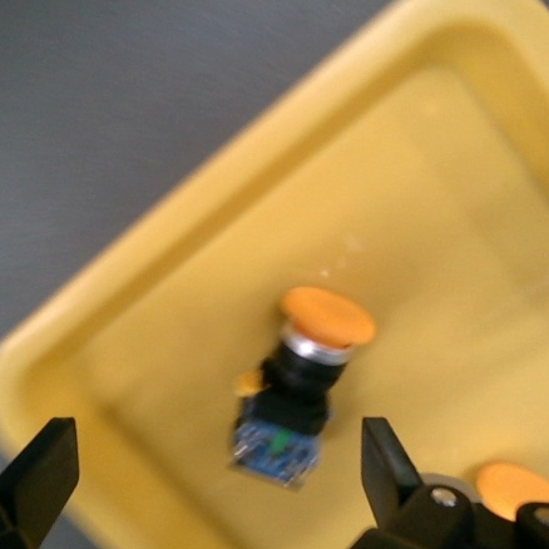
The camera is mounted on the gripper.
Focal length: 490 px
Query: Give me the depth of the yellow tray. No need to be exact.
Result: 8 inches
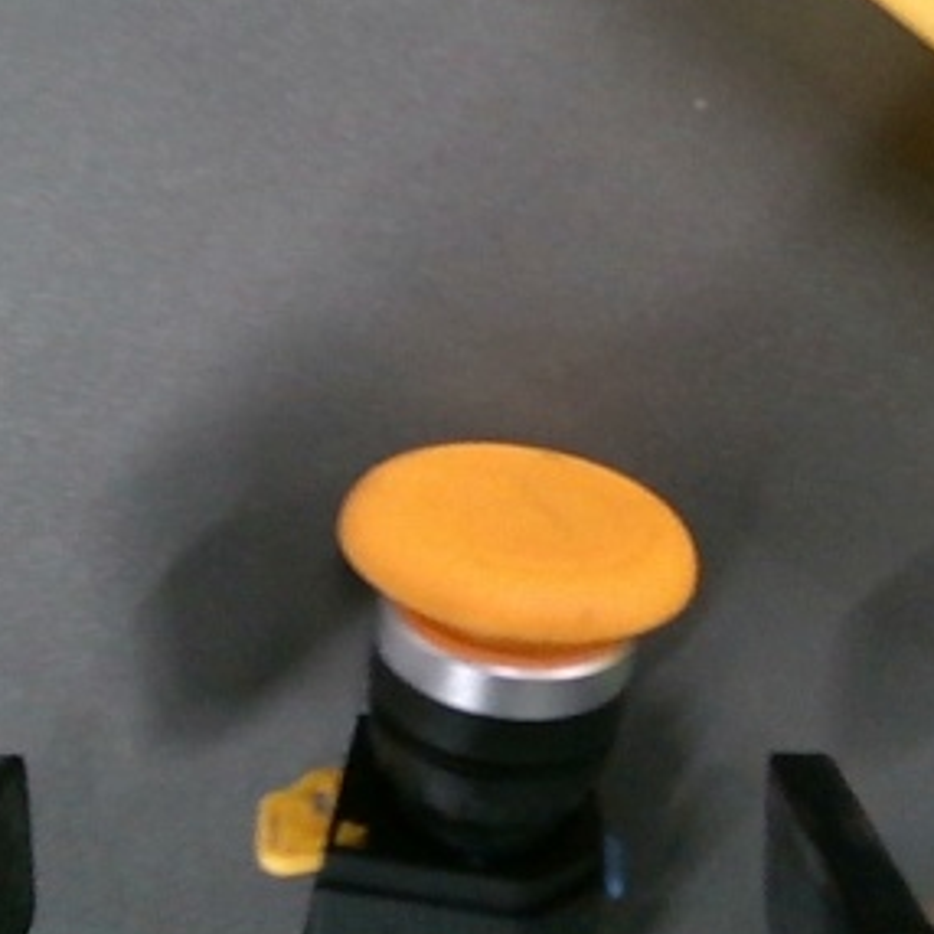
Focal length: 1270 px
Query: Give me the depth of the orange-yellow button @ (524, 547). No need to be exact.
Result: 5 inches
